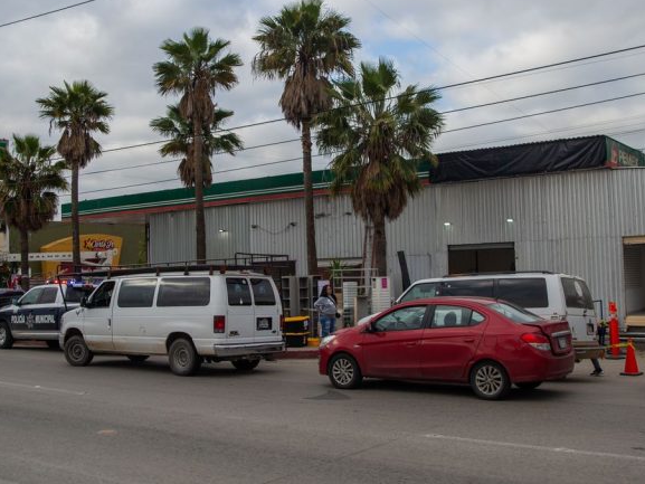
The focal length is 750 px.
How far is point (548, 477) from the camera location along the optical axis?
674 cm

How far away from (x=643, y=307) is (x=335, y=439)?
21795mm

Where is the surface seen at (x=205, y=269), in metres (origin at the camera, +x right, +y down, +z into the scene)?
(-2.34, 0.55, 14.92)

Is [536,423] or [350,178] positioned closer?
[536,423]

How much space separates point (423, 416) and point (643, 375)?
6.69 meters

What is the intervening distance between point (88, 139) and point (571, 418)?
2730 cm

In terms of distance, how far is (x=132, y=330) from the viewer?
15590mm

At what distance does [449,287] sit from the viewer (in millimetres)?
14658

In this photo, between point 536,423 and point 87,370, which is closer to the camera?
point 536,423

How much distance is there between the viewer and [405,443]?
8.27 m

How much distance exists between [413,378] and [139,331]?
6402 mm

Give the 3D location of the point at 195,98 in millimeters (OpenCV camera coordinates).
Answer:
(-4854, -5452, 28384)

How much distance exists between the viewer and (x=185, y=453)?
26.1 ft

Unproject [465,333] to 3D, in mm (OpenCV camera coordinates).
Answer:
(2136, 1366, 11226)

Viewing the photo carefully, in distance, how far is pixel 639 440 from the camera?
818 cm

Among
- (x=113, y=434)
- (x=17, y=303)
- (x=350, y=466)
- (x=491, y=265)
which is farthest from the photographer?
(x=491, y=265)

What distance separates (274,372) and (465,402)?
5.65 meters

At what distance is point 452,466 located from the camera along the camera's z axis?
23.7ft

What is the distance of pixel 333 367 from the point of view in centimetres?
1273

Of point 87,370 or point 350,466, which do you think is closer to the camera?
point 350,466

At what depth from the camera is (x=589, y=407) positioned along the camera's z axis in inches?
413

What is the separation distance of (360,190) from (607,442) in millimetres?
16760

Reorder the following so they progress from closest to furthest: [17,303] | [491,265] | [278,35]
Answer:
[17,303], [278,35], [491,265]
